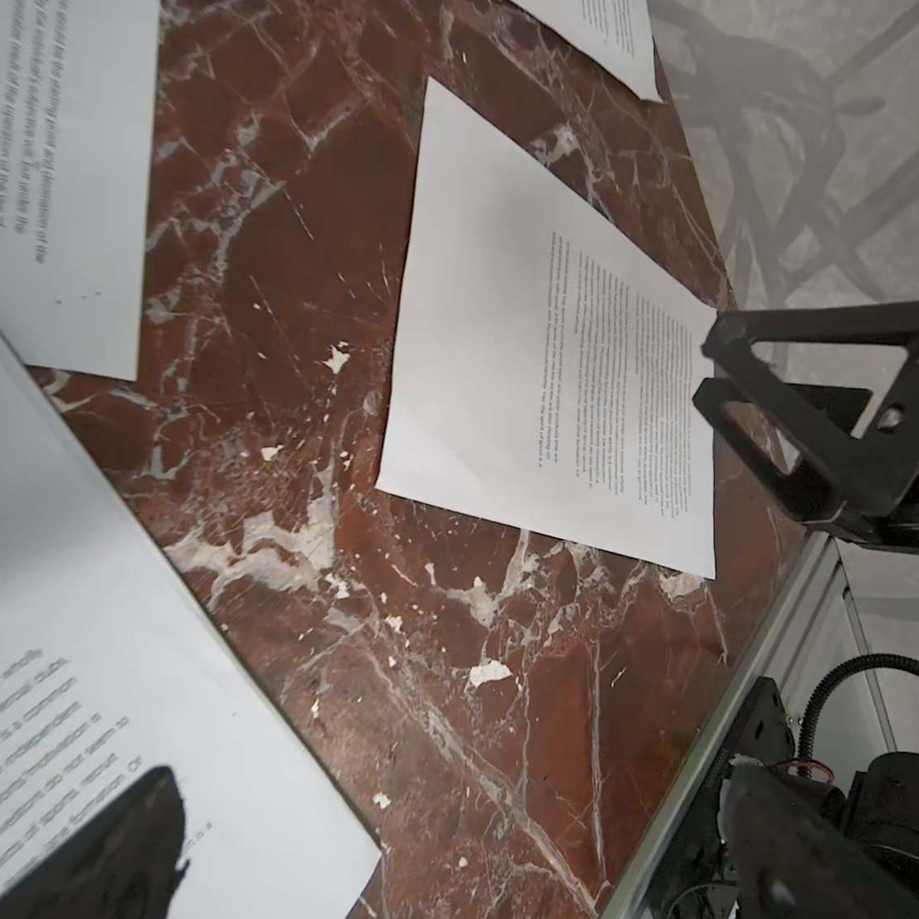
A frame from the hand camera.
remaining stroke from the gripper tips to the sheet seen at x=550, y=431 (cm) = 23.9
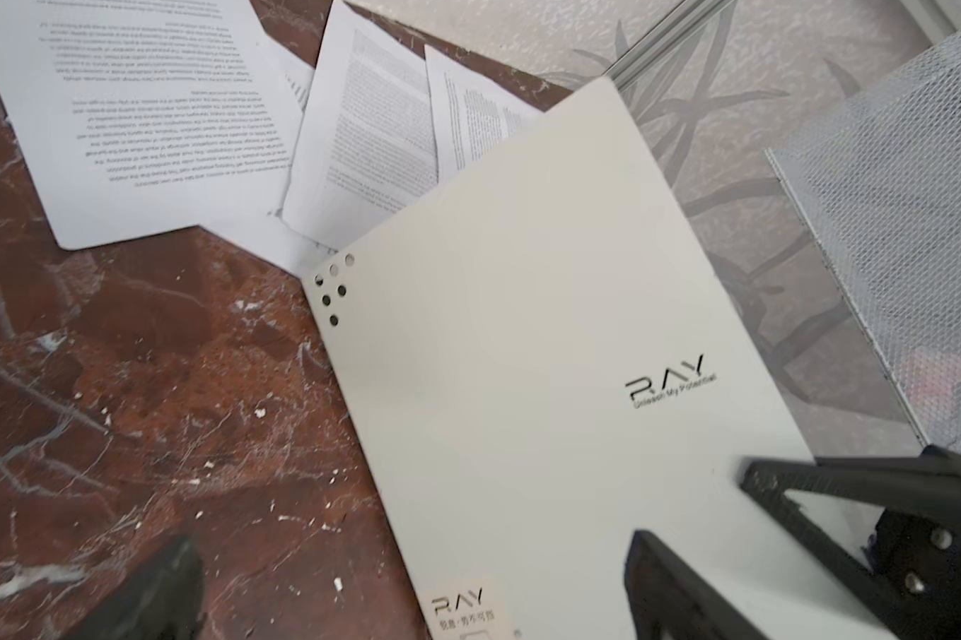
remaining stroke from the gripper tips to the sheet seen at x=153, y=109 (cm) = 31.5
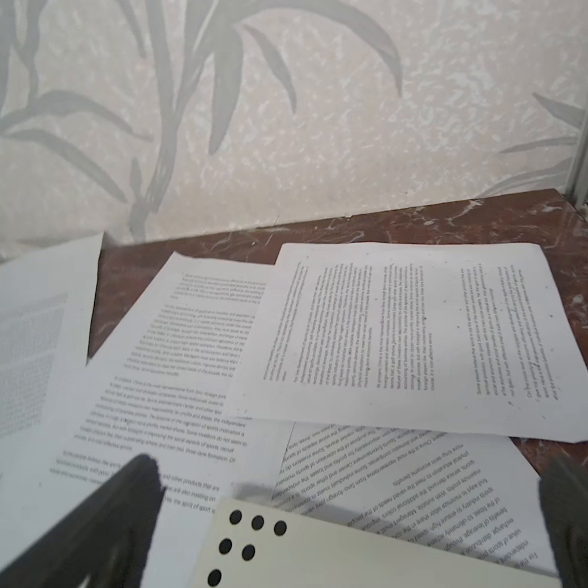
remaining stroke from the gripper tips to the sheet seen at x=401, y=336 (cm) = 22.6
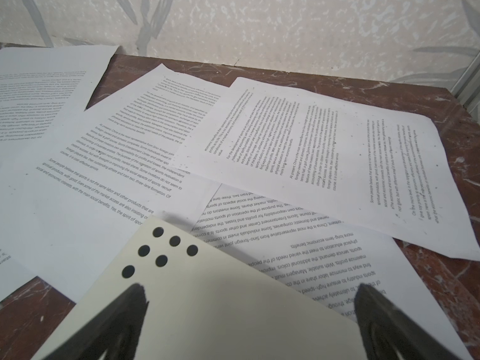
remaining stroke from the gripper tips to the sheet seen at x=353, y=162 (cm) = 16.1
